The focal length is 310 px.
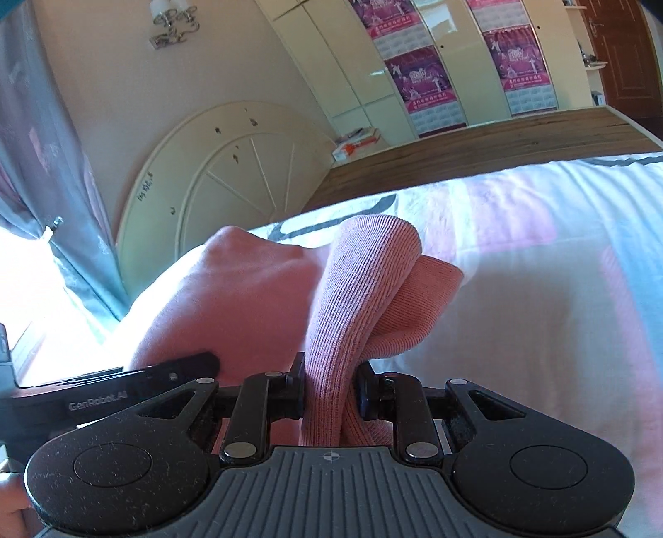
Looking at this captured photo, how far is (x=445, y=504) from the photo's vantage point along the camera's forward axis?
0.041m

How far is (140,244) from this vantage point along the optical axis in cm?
89.3

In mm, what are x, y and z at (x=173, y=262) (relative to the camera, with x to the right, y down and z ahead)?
(-557, -83, 995)

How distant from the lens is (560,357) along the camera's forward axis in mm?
177

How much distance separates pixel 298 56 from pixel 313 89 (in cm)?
30.4

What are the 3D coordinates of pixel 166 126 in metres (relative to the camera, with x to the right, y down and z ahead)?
(-0.690, -0.673, 1.038)

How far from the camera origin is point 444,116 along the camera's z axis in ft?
6.259

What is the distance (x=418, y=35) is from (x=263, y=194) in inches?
61.95

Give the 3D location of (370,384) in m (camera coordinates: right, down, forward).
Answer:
(0.012, 0.031, 0.095)

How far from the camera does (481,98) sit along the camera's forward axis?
170.8cm

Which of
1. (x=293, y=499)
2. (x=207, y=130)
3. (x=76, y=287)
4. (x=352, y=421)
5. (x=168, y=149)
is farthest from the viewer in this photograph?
(x=207, y=130)

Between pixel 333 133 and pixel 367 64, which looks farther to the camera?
pixel 333 133

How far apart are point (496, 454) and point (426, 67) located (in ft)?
7.738

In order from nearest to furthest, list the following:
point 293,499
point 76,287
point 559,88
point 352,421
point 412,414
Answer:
point 293,499 < point 412,414 < point 352,421 < point 76,287 < point 559,88

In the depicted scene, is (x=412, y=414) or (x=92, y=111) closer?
(x=412, y=414)

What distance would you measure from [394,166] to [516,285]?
4.875 feet

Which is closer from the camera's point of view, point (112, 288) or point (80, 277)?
point (80, 277)

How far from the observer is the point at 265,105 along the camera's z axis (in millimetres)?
1527

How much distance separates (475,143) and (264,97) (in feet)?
4.054

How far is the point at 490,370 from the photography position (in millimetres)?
204

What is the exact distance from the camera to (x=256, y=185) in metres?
1.401

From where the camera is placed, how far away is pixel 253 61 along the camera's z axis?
60.39 inches

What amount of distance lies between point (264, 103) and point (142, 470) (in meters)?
1.854
